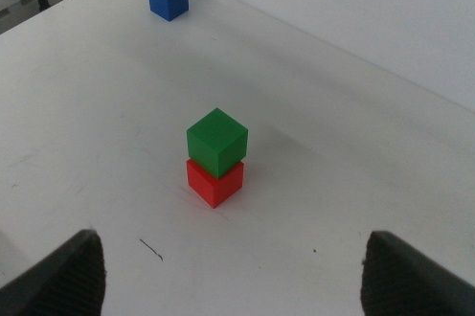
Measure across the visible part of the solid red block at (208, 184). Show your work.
Actual size ≈ 6.6 cm
Edges: (188, 183), (241, 186)
Size in pixels = √((241 − 188)² + (186 − 183)²) = 53 px
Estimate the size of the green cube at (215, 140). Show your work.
Actual size ≈ 6.8 cm
Edges: (195, 123), (239, 160)
Size in pixels = √((239 − 195)² + (160 − 123)²) = 57 px
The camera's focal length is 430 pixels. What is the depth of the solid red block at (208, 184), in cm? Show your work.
Depth = focal length × actual size ÷ size in pixels = 430 × 6.6 ÷ 53 = 53.5 cm
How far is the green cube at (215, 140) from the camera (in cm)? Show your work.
Depth = focal length × actual size ÷ size in pixels = 430 × 6.8 ÷ 57 = 51.3 cm
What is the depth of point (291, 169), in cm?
57.7
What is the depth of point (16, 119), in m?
0.621
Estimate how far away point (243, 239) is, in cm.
50.8
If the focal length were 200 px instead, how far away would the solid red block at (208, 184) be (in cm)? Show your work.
Depth = focal length × actual size ÷ size in pixels = 200 × 6.6 ÷ 53 = 24.9 cm
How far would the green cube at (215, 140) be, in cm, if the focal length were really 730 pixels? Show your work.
Depth = focal length × actual size ÷ size in pixels = 730 × 6.8 ÷ 57 = 87.1 cm
